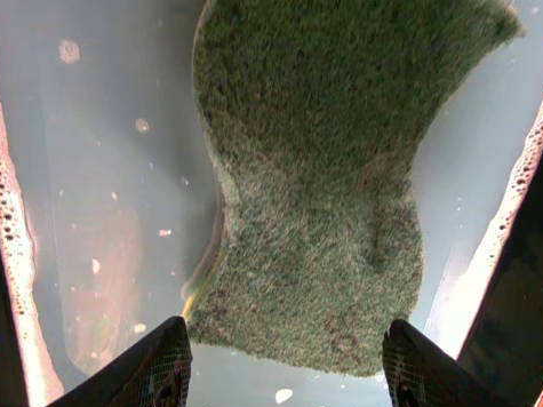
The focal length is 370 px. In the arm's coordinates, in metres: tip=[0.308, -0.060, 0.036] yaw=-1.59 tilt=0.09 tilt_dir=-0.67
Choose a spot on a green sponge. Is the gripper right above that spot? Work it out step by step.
Green sponge: at (328, 74)
Where the gripper would land: (280, 280)
Offset right in the image ≈ 0.013 m
Offset up in the image ≈ 0.062 m
Image right, in the arm's axes = (cos(yaw), sin(yaw)) = (cos(-1.59), sin(-1.59)) = (-0.019, -1.000)
Image up, in the arm's axes = (-sin(yaw), cos(yaw)) = (1.000, -0.019)
Move = offset right × image right + offset up × image up = 0.013 × (-0.019, -1.000) + 0.062 × (1.000, -0.019) = (0.062, -0.014) m
Target = tip + move = (0.308, -0.060) + (0.062, -0.014) = (0.370, -0.074) m
Length of the move = √(0.062² + (-0.014)²) = 0.064 m
Lined up (within 0.02 m)? 0.064 ≥ 0.02, so no
